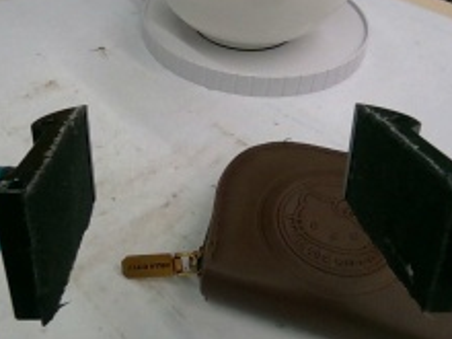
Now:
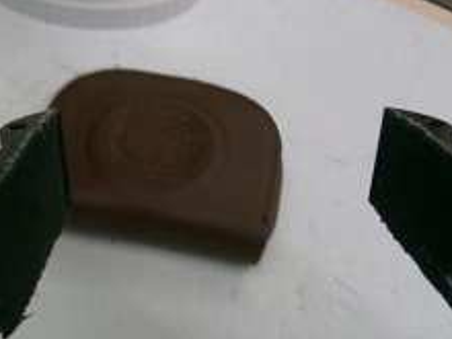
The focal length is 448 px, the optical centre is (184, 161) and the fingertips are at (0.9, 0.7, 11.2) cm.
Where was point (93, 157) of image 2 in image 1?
[267, 234]
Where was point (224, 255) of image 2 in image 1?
out of view
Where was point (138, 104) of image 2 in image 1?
[311, 180]
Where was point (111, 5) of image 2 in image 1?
[273, 73]
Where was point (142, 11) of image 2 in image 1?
[303, 79]
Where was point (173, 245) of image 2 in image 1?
out of view
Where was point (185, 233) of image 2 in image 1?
[367, 331]
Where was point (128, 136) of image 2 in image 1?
[303, 215]
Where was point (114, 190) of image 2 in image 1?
[290, 272]
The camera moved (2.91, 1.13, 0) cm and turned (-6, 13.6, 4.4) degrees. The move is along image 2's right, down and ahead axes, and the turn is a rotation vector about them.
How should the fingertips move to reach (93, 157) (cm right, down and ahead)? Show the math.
In image 1: (267, 234)
Lens distortion: small
Corrected for the turn = (267, 234) rotated by (6, -13.6, -4.4) degrees = (163, 183)
Shift in x = 163 - 93 = 70 px
Pixels from centre = 163 - 184 = -21 px
Depth = (focal length · move right - pixels from centre · move ahead) / shift = (448 · 2.91 - (-21) · 0) / 70 = (1303.68 - 0) / 70 = 1303.68 / 70 = 18.6 cm
Right of the camera = (x - centre x) · depth / focal length = (93 - 184) · 18.6 / 448 = -3.8 cm
Down from the camera = (y - centre y) · depth / focal length = (157 - 161) · 18.6 / 448 = -0.2 cm
Offset = (right, down, depth) - fingertips = (-3.8, -0.2, 18.6) - (0.9, 0.7, 11.2) = (-4.7, -0.9, 7.4) cm
Between the fingers? no
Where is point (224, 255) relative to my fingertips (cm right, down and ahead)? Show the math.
In image 1: out of view, so can't triangulate
Depth ≈ 18.1 cm
Right of the camera = (x - centre x) · depth / focal length = (224 - 184) · 18.1 / 448 = 1.6 cm
Down from the camera = (y - centre y) · depth / focal length = (255 - 161) · 18.1 / 448 = 3.8 cm
Offset = (right, down, depth) - fingertips = (1.6, 3.8, 18.1) - (0.9, 0.7, 11.2) = (0.7, 3.1, 6.9) cm
Between the fingers? no
